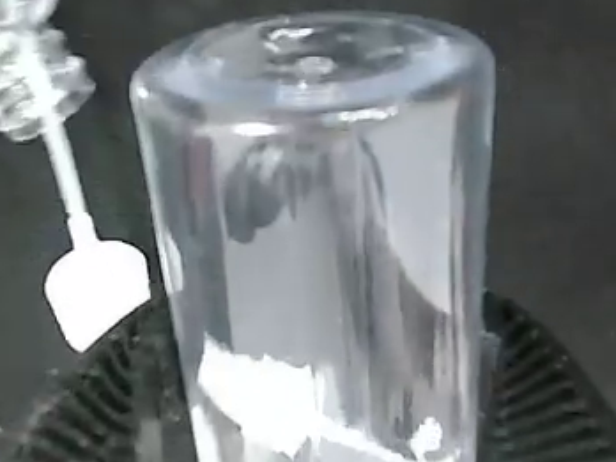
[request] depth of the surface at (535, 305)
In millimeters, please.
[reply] Roughly 193 millimeters.
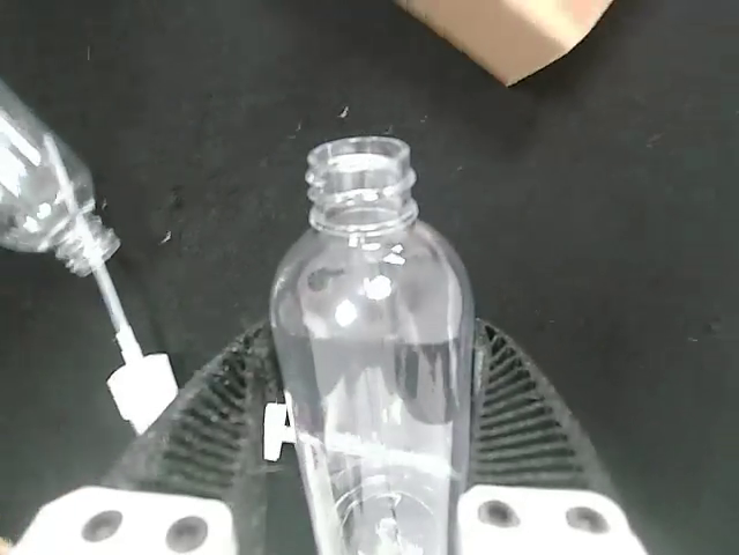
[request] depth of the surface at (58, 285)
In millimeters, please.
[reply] Roughly 222 millimeters.
